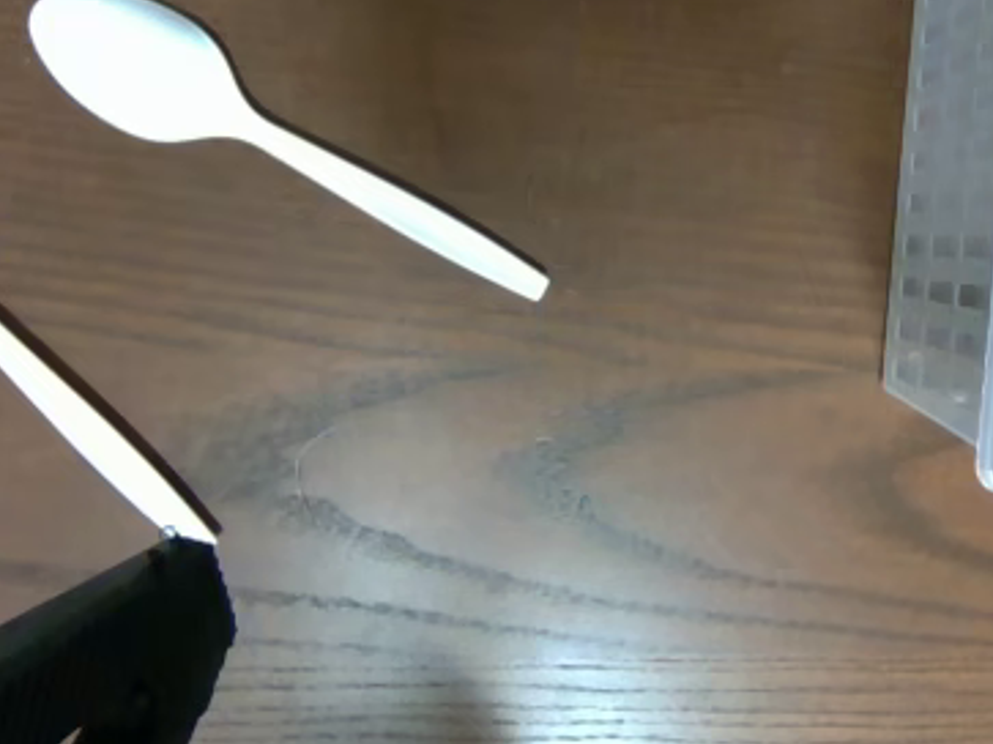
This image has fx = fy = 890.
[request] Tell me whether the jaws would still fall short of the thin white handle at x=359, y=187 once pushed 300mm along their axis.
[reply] No.
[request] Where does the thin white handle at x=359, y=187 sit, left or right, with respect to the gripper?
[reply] The thin white handle at x=359, y=187 is positioned to the gripper's left.
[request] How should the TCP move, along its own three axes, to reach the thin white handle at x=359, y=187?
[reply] In the end effector's own frame, reaching the thin white handle at x=359, y=187 takes a move of 82mm to the left, 23mm down and 183mm forward.
